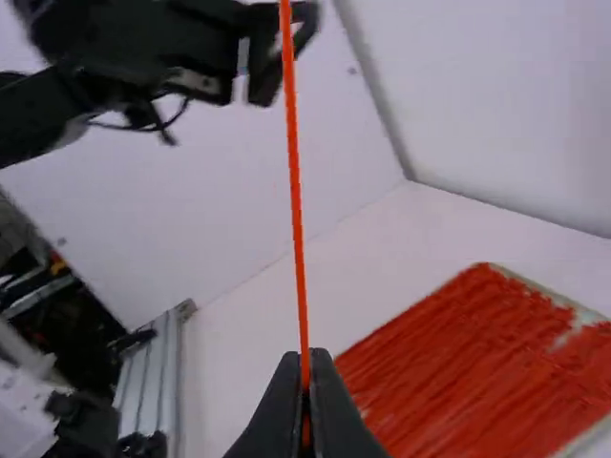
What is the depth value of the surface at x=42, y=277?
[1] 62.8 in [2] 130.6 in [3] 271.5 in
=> 1
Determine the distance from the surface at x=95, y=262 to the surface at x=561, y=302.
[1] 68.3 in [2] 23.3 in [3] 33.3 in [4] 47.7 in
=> 3
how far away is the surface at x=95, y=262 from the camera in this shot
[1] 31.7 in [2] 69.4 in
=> 1
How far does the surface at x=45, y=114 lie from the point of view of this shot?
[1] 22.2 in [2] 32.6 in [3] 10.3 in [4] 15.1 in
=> 3
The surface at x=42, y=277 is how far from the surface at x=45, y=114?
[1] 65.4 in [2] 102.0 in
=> 1
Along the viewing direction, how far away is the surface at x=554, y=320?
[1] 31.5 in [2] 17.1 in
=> 2
